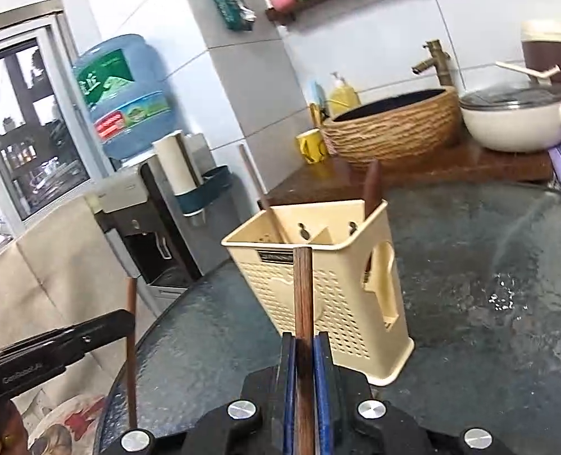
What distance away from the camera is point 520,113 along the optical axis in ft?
1.766

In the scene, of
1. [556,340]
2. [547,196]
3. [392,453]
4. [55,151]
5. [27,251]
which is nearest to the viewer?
[392,453]

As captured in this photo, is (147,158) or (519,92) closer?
(519,92)

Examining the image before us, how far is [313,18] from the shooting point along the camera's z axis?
1.087 meters

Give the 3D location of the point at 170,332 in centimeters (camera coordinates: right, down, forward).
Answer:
(-18.0, 16.8, 52.5)

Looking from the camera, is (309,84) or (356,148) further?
(309,84)

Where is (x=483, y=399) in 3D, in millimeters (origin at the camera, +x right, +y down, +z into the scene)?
(166, 140, 223)

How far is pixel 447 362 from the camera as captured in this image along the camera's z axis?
0.276m

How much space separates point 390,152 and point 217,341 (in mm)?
585

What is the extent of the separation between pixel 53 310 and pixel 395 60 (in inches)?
55.23

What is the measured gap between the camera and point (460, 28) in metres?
0.851

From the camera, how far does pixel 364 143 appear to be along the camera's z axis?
799 mm

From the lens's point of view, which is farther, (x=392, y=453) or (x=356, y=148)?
(x=356, y=148)

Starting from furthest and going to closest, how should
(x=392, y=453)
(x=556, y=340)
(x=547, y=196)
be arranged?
(x=547, y=196) > (x=556, y=340) > (x=392, y=453)

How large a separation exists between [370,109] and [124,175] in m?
0.785

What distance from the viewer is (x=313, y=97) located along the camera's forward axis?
1.244 metres

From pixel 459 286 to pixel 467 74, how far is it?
0.885 m

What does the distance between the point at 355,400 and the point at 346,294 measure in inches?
6.57

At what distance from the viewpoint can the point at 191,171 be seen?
36.48 inches

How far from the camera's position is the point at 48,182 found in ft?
3.387

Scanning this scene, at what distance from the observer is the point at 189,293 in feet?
2.076

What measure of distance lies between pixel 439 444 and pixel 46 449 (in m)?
0.767

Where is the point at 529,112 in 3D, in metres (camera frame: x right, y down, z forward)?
(0.485, -0.240, 0.527)
